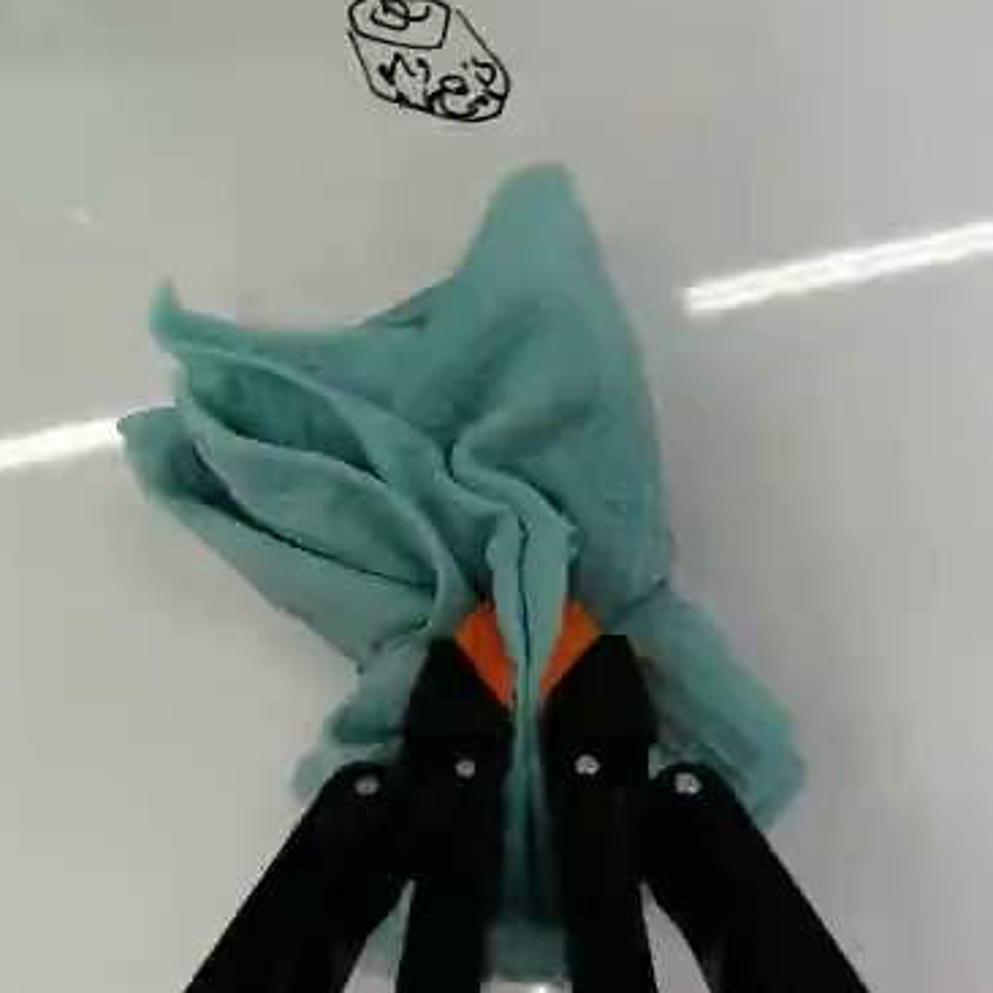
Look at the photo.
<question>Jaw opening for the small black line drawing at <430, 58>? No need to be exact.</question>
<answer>7 cm</answer>
